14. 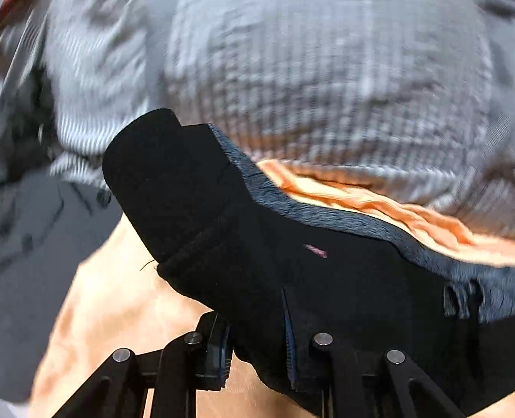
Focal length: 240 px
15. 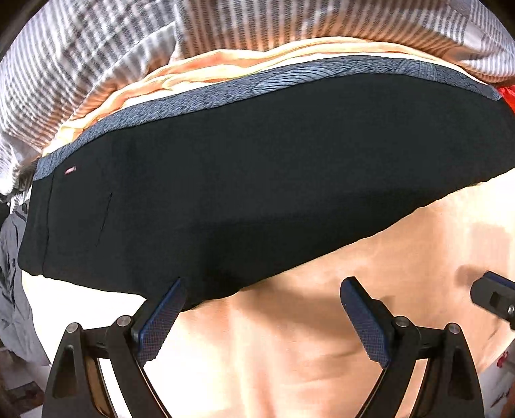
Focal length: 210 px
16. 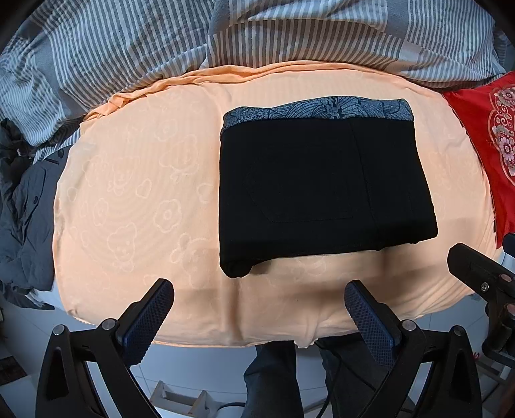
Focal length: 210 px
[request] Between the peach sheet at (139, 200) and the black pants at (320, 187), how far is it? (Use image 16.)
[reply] around 10.8 inches
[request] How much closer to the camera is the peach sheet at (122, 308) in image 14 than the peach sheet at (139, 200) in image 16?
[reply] 4.7 inches
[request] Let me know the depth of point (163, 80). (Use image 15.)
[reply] around 8.6 inches
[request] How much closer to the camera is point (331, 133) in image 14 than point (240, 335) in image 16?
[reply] 1.4 inches
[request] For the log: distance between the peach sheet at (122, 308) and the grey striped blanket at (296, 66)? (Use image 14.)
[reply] around 10.9 inches
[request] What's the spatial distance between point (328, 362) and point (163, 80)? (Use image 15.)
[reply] around 14.0 inches
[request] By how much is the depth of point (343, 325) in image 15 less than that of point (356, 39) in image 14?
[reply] 1.6 inches
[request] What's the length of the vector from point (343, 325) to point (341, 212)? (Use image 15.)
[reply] around 3.3 inches
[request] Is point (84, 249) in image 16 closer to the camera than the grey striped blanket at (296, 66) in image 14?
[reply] no
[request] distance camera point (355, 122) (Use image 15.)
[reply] around 5.1 inches
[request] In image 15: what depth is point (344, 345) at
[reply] around 4.7 inches
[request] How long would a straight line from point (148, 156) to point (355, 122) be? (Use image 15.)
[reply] around 6.5 inches
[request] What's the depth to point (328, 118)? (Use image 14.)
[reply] around 8.6 inches
